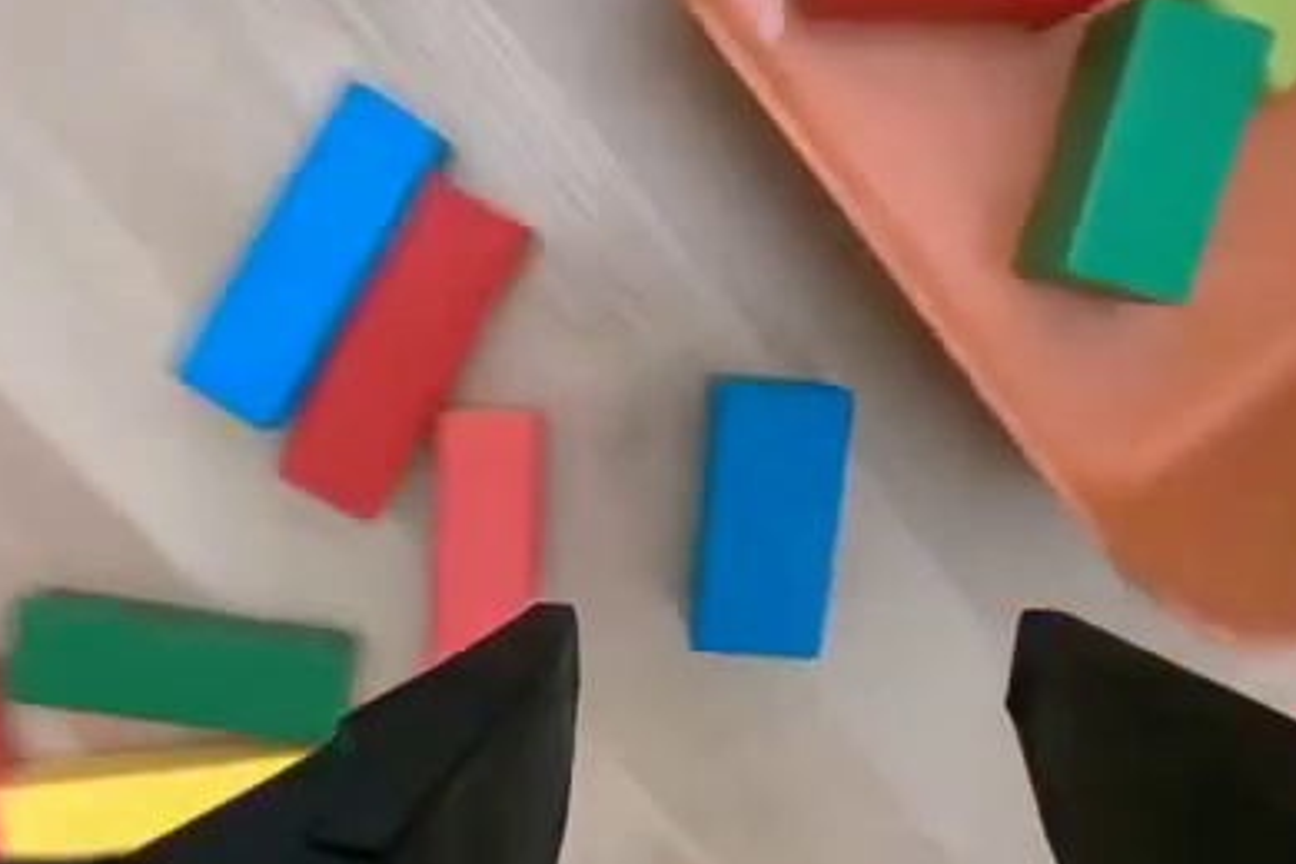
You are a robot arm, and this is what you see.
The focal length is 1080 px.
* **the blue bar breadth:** 33 millimetres
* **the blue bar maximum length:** 63 millimetres
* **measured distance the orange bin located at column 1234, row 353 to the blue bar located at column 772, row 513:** 125 millimetres
